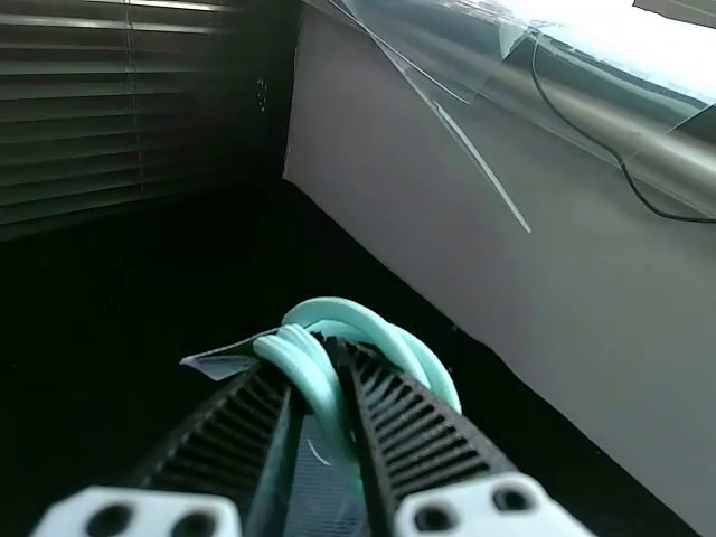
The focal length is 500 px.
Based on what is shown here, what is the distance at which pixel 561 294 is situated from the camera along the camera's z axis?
43.6 centimetres

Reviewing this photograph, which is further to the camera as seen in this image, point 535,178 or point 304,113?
point 304,113

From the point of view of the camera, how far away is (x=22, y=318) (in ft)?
1.493

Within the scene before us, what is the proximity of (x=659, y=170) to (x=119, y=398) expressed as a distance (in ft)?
1.421

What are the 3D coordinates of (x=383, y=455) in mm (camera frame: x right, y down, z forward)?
(2, 33, 89)

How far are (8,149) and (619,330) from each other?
59.5 centimetres

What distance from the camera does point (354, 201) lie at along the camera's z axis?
630 millimetres

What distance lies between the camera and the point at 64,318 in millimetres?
465

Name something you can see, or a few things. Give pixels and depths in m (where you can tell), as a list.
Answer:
- light panel [470,257]: 0.505 m
- thin cable [578,129]
- clear plastic sheet [448,57]
- small tag [218,360]

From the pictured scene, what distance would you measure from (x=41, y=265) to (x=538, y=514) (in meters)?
0.567

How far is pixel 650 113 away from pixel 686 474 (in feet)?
0.930

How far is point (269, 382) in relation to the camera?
11.4cm

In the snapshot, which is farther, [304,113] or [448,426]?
[304,113]

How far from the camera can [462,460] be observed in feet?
0.286

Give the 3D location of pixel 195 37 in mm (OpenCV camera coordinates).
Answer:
(-200, -263, 577)

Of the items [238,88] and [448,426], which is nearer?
[448,426]

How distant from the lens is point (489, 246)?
1.583 ft

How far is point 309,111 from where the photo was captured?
64.6 centimetres
